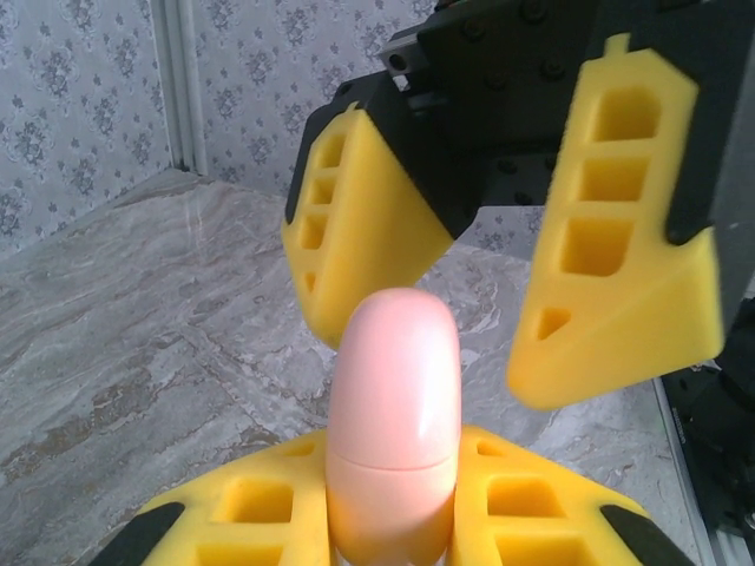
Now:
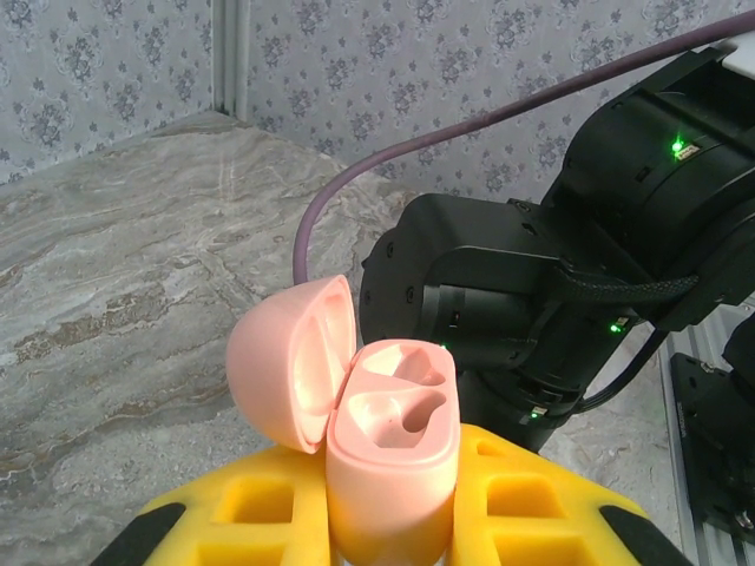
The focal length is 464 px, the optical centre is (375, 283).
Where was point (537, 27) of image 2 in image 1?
hidden
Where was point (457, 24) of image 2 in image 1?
hidden
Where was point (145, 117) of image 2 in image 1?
[105, 187]
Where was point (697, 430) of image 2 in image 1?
[695, 435]
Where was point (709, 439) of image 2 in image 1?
[708, 442]
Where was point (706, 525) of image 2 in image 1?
[718, 532]
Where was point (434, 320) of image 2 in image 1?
hidden
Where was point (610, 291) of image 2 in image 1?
moved
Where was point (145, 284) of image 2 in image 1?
[130, 372]
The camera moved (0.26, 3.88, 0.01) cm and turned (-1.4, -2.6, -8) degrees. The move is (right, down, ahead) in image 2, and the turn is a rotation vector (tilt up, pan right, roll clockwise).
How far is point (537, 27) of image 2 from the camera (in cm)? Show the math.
Same point in image 1: hidden, so can't triangulate
Estimated depth ~ 56.7 cm
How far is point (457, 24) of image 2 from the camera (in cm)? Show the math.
Same point in image 1: hidden, so can't triangulate
Estimated depth ~ 60.1 cm
